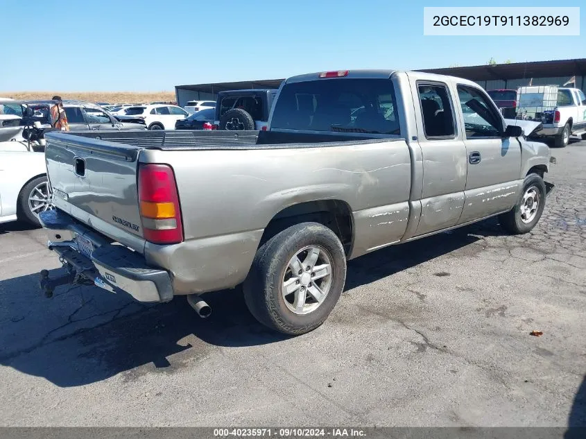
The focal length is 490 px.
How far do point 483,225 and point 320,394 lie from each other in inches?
189

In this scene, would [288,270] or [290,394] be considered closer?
[290,394]

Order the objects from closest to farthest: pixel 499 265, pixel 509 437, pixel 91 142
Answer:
pixel 509 437 < pixel 91 142 < pixel 499 265

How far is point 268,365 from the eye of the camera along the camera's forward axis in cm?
335

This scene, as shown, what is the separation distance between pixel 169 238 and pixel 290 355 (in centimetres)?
127

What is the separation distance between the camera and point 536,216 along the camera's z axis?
6.50 metres

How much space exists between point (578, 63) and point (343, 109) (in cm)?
2197

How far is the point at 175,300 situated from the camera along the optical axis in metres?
4.38

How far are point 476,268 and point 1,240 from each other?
587 cm

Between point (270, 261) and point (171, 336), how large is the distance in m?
1.07

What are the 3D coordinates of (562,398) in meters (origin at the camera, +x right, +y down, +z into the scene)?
(1.64, 1.09, 2.97)

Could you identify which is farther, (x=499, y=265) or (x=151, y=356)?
(x=499, y=265)

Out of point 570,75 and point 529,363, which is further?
point 570,75

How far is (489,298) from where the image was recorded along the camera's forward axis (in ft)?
14.6

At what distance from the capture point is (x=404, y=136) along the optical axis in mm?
4234

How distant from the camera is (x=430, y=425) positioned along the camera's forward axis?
8.97 feet

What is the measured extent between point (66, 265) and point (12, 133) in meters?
6.45

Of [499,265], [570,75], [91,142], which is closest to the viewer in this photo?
[91,142]

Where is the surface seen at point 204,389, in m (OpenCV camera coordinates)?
(-0.56, 1.07, 3.08)

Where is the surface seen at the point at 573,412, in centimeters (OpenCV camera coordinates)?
(163, 112, 283)

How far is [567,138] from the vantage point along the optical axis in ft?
55.1

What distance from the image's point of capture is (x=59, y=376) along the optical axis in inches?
127

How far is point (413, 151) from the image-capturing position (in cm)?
421
